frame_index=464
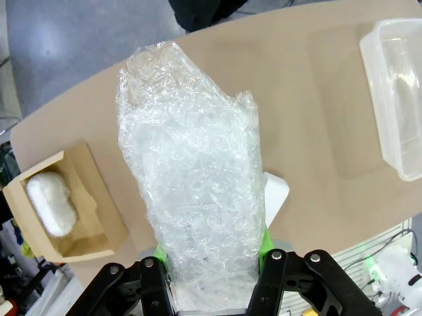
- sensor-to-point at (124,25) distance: 122.4 cm.
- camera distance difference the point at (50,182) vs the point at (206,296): 33.8 cm.
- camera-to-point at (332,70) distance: 43.1 cm.
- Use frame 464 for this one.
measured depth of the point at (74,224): 50.9 cm.
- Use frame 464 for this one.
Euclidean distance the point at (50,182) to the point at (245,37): 52.5 cm.
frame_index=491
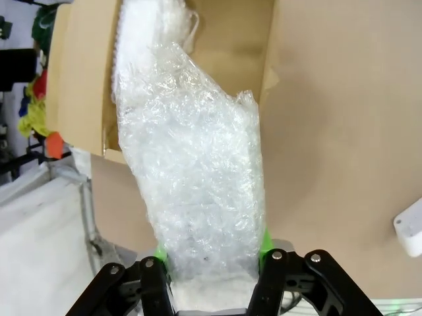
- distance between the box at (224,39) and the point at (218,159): 25.1 cm.
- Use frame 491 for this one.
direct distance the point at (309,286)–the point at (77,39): 37.6 cm.
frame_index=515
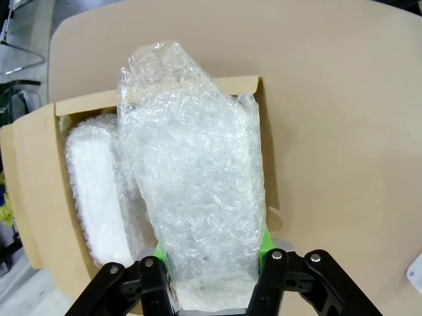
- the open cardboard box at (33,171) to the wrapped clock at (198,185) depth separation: 10.8 cm.
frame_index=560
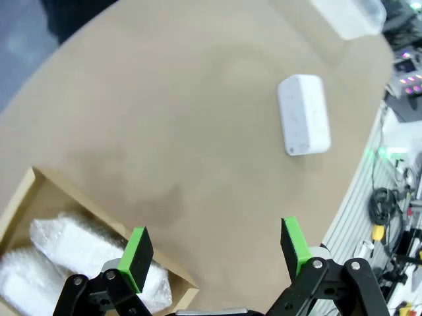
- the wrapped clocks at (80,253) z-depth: 22.8 cm.
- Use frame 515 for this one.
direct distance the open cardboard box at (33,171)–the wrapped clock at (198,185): 22.3 cm.
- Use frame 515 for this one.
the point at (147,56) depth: 11.2 cm.
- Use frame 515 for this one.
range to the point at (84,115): 19.6 cm.
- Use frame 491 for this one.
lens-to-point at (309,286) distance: 9.4 cm.
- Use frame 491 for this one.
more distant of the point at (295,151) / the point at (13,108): The point at (13,108).
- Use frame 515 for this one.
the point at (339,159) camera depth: 25.6 cm.
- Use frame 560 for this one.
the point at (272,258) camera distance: 40.4 cm.
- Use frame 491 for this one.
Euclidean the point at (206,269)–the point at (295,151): 24.5 cm.
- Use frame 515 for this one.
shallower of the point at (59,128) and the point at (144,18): The point at (59,128).
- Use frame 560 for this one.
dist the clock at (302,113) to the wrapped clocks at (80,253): 37.3 cm.
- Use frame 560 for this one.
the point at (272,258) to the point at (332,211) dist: 17.3 cm.
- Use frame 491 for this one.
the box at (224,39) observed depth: 29.5 cm.
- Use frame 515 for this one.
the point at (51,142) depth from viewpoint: 18.9 cm.
